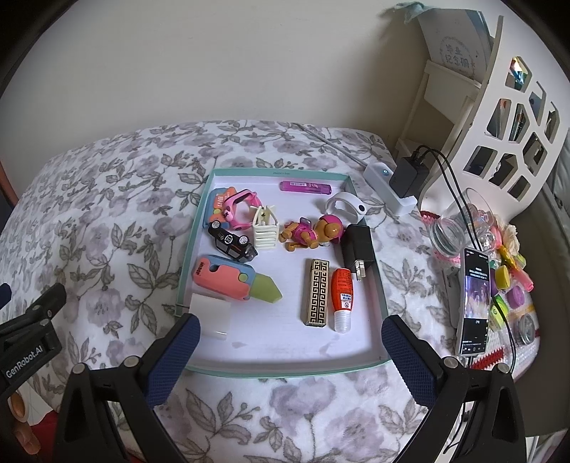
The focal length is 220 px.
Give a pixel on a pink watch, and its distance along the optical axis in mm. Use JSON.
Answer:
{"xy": [242, 208], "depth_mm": 320}

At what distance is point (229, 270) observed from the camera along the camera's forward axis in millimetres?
242

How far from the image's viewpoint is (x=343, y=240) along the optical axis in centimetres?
28.1

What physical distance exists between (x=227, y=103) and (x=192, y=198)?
324 millimetres

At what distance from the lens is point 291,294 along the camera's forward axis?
256 mm

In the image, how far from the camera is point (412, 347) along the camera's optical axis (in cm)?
7.3

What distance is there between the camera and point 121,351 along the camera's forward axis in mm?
190

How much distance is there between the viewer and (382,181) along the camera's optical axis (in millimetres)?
358

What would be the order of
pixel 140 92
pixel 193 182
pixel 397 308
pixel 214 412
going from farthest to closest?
pixel 140 92, pixel 193 182, pixel 397 308, pixel 214 412

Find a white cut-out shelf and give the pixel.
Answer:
[499,118]

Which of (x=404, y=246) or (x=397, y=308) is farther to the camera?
(x=404, y=246)

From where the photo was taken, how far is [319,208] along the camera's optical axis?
0.33 m

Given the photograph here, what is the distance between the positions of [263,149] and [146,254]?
0.30 meters

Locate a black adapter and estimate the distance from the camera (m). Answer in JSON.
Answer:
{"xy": [400, 177], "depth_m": 0.317}

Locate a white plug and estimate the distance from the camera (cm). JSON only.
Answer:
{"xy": [210, 315], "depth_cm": 20.1}

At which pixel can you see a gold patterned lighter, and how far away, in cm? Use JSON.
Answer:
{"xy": [316, 291], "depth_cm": 24.3}

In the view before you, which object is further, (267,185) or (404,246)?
(267,185)

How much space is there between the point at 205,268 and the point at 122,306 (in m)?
0.14

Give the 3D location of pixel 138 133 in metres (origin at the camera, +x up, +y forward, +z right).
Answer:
(0.341, 0.455, -0.435)

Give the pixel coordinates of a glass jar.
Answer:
(450,228)

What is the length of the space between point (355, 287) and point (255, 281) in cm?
12.4

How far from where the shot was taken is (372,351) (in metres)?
0.22

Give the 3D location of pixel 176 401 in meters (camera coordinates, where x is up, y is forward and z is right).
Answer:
(-0.163, 0.172, -0.122)
